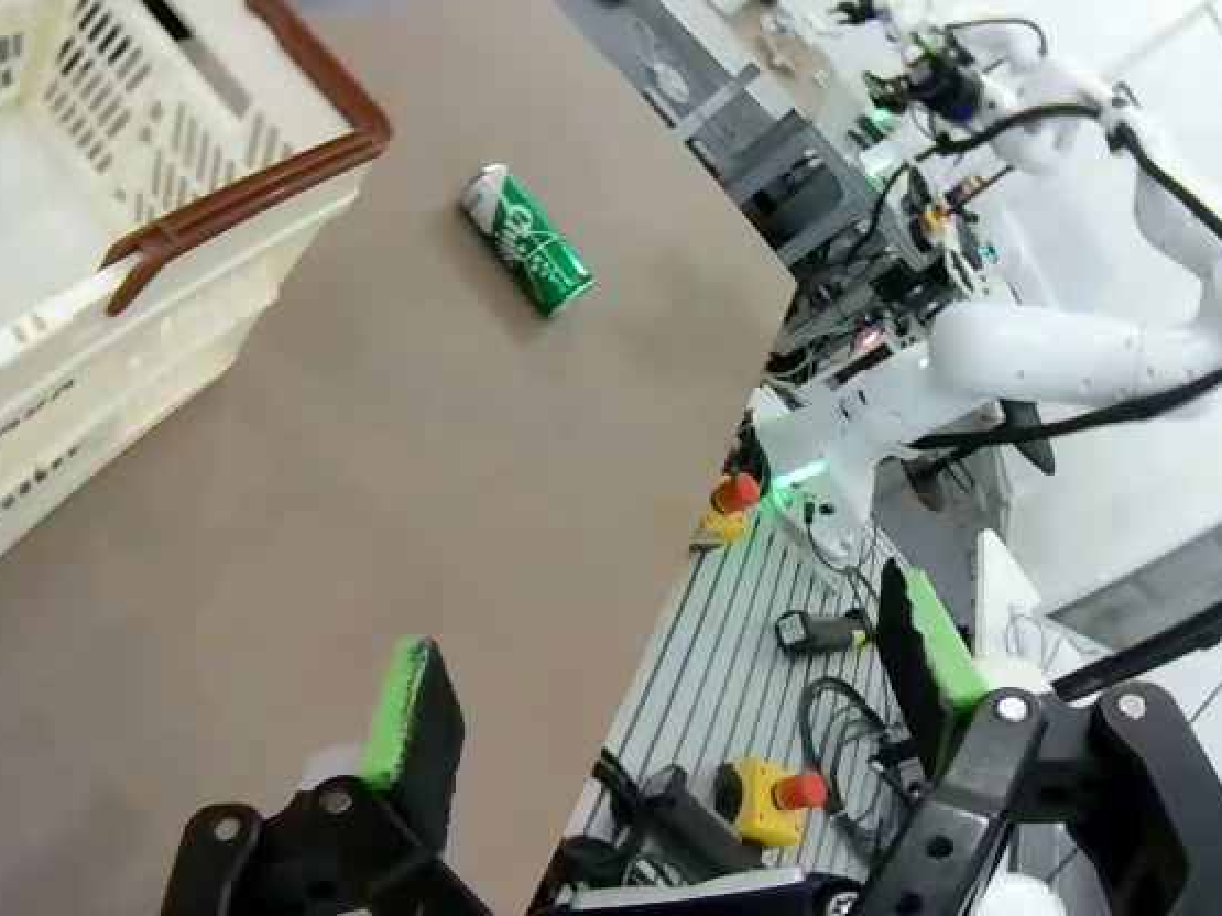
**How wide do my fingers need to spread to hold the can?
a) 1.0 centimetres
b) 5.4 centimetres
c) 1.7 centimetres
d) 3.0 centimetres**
b

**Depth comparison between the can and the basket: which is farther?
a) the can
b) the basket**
a

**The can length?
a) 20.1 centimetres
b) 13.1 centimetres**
b

